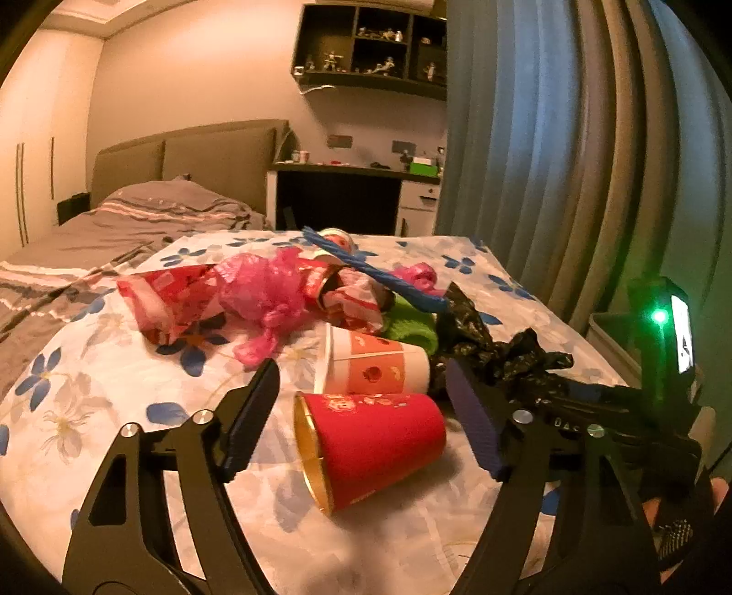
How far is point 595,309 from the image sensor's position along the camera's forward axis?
42.9cm

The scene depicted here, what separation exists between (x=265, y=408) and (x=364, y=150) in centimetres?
204.8

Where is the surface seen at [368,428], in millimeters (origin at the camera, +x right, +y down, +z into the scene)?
(3, 74, 140)

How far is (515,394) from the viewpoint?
0.198 m

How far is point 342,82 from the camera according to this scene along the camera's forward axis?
1488mm

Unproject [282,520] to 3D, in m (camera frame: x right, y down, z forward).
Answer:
(-0.050, 0.141, 0.124)

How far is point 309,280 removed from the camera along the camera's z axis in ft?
1.098

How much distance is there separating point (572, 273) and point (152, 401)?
0.765 m

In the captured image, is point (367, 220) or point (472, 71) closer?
point (472, 71)

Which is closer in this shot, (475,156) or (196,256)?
(196,256)

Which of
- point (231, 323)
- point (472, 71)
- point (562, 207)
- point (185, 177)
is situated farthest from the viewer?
point (185, 177)

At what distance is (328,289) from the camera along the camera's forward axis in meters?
0.322

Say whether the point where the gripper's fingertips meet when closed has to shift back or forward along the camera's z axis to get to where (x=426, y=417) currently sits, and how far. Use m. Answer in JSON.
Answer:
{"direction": "forward", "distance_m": 0.027}

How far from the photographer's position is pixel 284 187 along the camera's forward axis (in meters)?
1.499

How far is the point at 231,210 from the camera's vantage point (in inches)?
55.05

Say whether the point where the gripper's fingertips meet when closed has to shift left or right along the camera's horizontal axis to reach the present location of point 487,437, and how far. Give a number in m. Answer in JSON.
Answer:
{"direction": "right", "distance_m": 0.040}

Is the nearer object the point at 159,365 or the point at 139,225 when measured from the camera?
the point at 159,365

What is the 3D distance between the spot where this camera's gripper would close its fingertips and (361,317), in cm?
15.0

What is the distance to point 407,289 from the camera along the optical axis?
28.7cm

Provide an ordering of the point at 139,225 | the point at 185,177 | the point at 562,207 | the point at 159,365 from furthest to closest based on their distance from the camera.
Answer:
the point at 185,177
the point at 139,225
the point at 562,207
the point at 159,365

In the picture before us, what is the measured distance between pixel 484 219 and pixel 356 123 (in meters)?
1.327

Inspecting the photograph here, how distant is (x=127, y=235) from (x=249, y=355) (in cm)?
134.1

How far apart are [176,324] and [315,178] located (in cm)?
155.5

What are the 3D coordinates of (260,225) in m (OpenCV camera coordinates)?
(-0.547, -0.355, 1.391)

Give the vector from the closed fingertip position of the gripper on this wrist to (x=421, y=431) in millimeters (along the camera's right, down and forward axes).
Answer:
(36, 49, 19)

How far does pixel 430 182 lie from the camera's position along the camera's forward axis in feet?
4.643

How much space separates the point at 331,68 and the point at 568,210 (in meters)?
1.746
